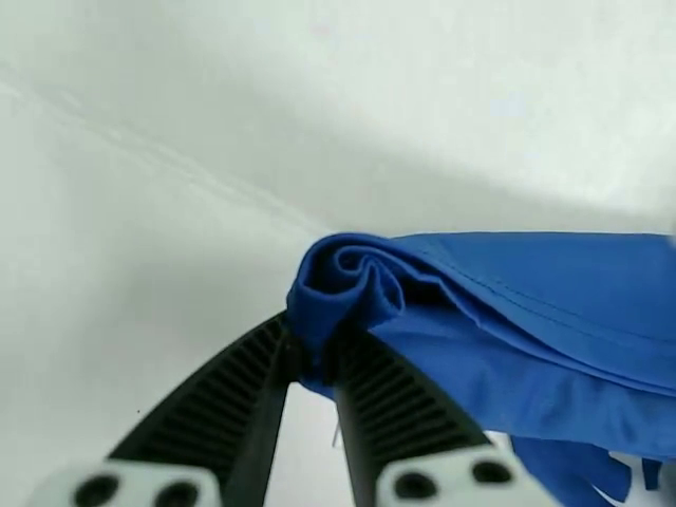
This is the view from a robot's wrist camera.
How far from the camera would you say the surface at 559,151 is?
=> 22.2 centimetres.
Where along the depth axis is the shirt at 507,318, counting from the camera?
=> 19.2 centimetres.
distance the surface at 559,151 and the shirt at 507,318
=> 8.6 centimetres.
Report the depth value at the surface at 502,194.
=> 22.4 centimetres.
Quick check: how far is the surface at 502,194 from the surface at 315,69?
=> 10.8 centimetres.
the depth at the surface at 315,69?
=> 23.3 centimetres.
Depth to the surface at 195,225, please.
=> 23.9 centimetres.
